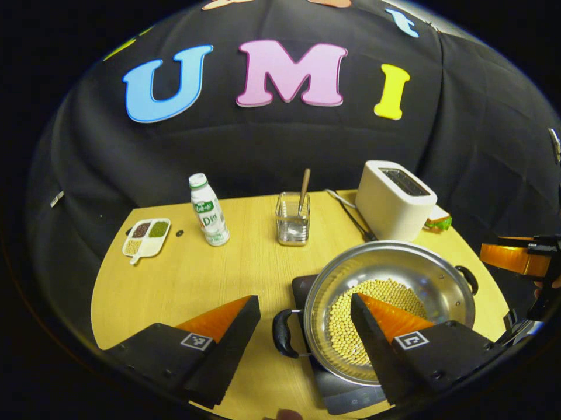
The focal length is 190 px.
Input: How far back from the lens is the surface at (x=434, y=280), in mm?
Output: I'd say 218 millimetres.
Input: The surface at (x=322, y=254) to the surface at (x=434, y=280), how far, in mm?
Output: Straight line: 255 millimetres.
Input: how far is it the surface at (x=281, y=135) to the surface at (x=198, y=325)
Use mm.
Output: Best guess: 623 millimetres.
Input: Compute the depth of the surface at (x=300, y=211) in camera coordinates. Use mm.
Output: It's roughly 459 millimetres from the lens.
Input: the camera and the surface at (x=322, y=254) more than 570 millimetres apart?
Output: no
